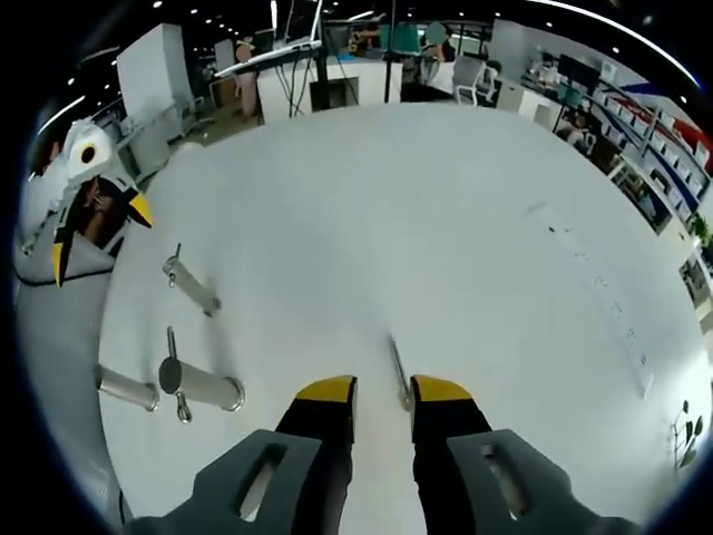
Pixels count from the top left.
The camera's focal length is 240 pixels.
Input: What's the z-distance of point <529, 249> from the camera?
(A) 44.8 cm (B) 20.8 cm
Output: (B)
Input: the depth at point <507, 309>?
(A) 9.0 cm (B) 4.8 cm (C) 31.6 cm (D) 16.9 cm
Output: (D)
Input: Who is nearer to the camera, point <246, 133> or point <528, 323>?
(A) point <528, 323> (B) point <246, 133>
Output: (A)
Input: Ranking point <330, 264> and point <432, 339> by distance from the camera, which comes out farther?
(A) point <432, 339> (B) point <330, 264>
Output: (B)
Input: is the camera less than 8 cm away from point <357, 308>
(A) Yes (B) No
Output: (B)
